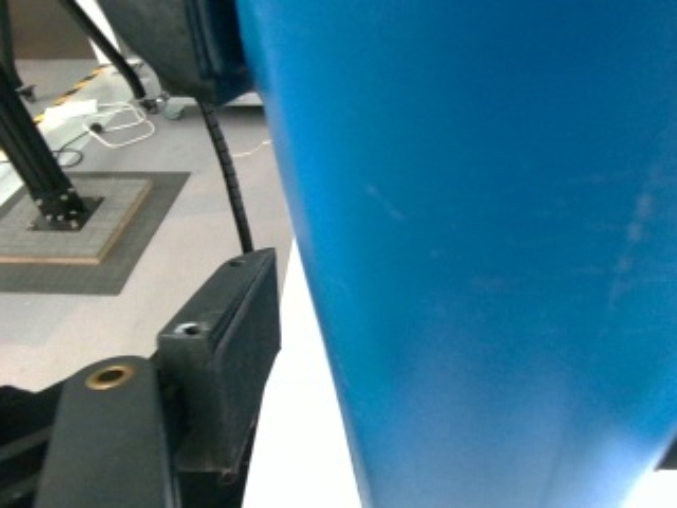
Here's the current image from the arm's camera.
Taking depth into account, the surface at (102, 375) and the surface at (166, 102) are 94 inches apart.
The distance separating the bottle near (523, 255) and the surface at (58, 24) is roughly 130 inches.
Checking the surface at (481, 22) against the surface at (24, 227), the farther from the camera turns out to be the surface at (24, 227).
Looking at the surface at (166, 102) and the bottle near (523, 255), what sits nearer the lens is the bottle near (523, 255).
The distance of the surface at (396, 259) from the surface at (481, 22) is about 1 inch.
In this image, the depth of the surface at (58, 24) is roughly 105 inches.
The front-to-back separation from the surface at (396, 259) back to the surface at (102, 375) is 1 inch.
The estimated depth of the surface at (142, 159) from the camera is 75 inches.
